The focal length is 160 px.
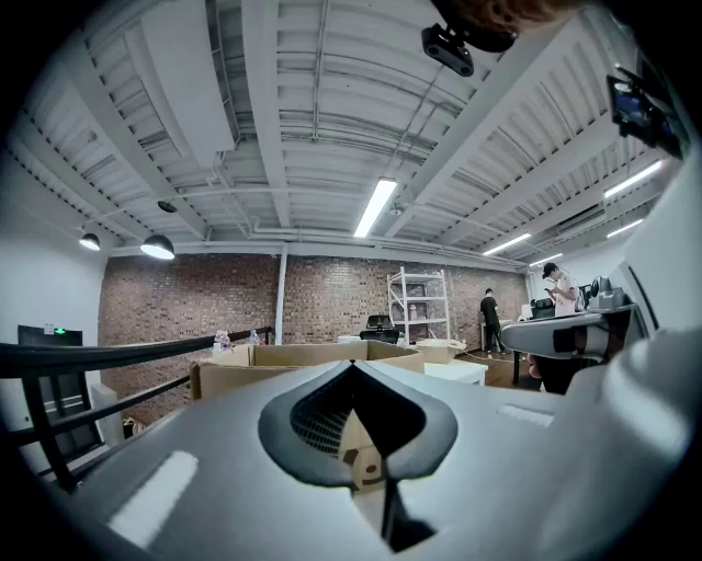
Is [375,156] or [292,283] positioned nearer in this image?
[375,156]

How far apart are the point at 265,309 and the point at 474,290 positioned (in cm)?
513.5

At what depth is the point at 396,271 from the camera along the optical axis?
3.585 meters

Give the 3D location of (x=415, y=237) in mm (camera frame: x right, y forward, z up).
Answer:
(1531, 3699, 1011)

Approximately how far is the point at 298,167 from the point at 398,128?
1284 mm

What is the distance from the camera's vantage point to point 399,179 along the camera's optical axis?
2.076m

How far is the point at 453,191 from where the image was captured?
86.87 inches

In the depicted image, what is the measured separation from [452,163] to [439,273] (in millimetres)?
2185

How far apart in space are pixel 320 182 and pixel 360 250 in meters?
1.661

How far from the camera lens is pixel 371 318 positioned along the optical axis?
212.0 cm

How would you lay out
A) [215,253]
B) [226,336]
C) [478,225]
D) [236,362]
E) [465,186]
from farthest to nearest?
1. [215,253]
2. [478,225]
3. [465,186]
4. [226,336]
5. [236,362]

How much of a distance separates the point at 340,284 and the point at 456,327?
3026 millimetres

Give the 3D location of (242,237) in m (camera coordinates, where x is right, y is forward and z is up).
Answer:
(-2.232, 3.038, 0.890)

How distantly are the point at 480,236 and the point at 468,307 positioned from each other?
6.232 feet

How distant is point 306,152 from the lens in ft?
5.395

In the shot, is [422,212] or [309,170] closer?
[309,170]

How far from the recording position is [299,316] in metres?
2.917

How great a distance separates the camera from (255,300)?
9.192 feet

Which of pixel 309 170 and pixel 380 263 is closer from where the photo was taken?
pixel 309 170

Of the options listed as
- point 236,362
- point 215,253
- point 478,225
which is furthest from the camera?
point 215,253

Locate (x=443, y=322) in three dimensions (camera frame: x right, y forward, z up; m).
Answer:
(2.203, 3.544, -1.016)

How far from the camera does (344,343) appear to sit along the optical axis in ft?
1.800

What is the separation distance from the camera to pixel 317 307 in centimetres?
302.8
